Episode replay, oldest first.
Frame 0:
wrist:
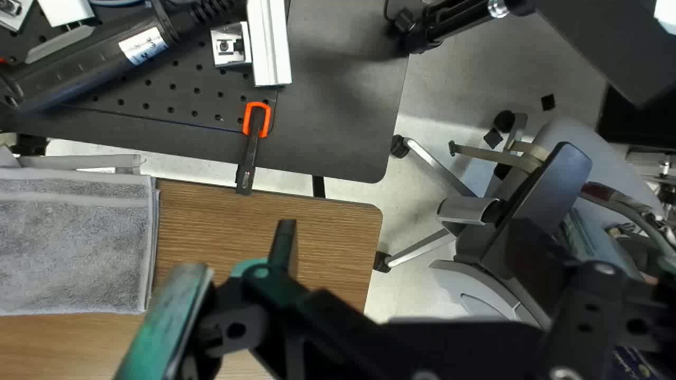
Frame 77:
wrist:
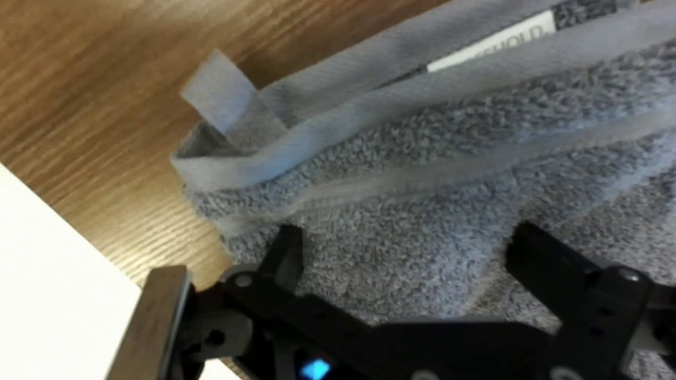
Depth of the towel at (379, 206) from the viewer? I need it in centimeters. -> 14.0
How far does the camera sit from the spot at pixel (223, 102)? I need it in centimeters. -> 12.6
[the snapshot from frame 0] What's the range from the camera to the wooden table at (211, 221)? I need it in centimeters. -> 46.8
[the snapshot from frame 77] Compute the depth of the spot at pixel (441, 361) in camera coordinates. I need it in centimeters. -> 7.4
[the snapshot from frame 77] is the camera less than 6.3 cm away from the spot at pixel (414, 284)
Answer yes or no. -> No
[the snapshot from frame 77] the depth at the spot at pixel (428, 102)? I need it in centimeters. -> 12.6
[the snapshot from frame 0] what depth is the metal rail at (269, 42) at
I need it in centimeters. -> 41.2
